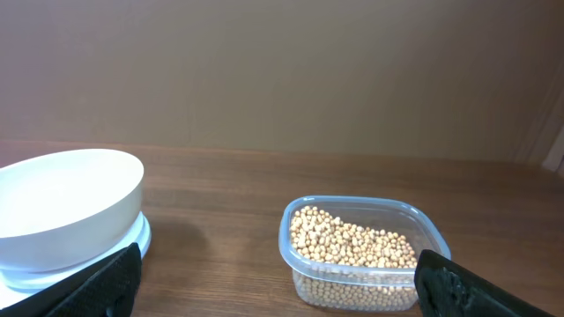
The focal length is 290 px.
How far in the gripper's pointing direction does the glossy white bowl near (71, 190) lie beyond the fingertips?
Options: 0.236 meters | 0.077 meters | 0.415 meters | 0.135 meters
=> 0.236 meters
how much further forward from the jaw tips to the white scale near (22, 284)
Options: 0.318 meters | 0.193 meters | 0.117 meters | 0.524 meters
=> 0.117 meters
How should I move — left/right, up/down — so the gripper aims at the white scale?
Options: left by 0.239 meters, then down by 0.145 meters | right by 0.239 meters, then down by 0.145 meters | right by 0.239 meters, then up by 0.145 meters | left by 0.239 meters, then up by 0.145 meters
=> left by 0.239 meters, then down by 0.145 meters
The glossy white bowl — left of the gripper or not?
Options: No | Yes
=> Yes
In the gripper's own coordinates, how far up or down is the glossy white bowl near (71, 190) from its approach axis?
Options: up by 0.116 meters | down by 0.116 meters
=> down by 0.116 meters
